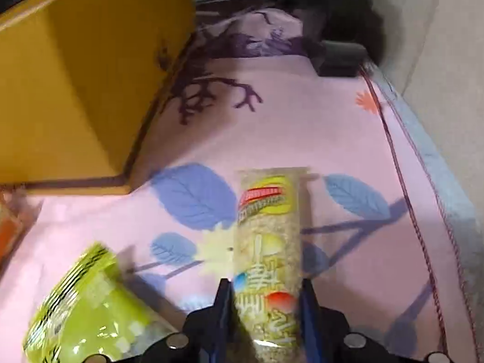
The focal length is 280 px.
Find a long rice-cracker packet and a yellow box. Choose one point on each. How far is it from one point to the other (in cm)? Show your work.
Long rice-cracker packet: pixel (270, 256), depth ≈ 11.2 cm
Yellow box: pixel (41, 101), depth ≈ 8.6 cm
Gap in the image plane ≈ 12.1 cm
Depth gap = 11.2 − 8.6 = 2.6 cm
Straight-line distance = √(gap in the image plane² + depth gap²) = √(12.1² + 2.6²) = 12.4 cm
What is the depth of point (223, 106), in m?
0.200
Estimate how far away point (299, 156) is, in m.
0.174
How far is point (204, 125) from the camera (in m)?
0.187
